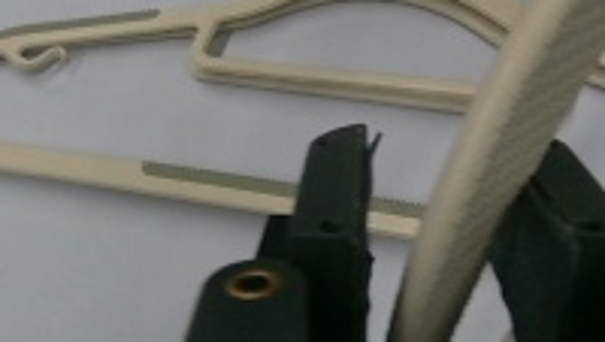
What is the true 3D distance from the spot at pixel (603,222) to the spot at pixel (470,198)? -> 1.6cm.
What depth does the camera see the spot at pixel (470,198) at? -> 7.4cm.
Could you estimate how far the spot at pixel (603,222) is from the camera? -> 7.3cm.
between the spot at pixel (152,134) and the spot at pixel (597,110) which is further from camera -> The spot at pixel (152,134).
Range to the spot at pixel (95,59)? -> 30.4cm.
